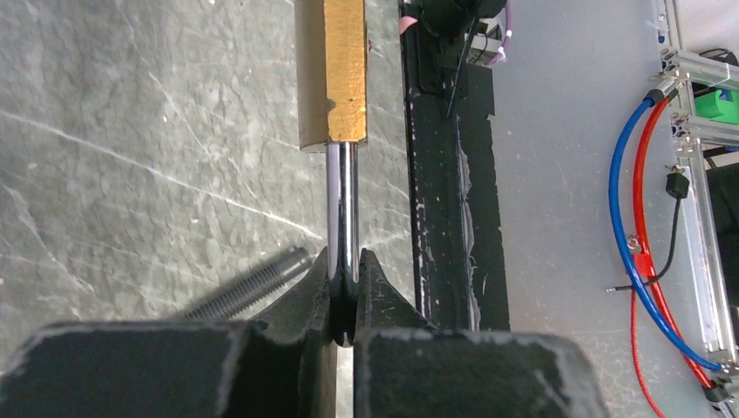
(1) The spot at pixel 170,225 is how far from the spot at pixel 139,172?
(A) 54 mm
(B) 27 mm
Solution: A
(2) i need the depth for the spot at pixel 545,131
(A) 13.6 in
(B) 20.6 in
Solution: B
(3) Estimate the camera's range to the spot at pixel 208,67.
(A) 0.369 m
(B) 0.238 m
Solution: A
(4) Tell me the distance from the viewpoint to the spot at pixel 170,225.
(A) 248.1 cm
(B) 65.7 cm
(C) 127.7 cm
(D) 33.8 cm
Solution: D
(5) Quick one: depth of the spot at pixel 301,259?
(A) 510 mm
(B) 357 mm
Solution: B
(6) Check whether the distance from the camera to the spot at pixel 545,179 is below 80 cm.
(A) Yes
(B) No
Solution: A
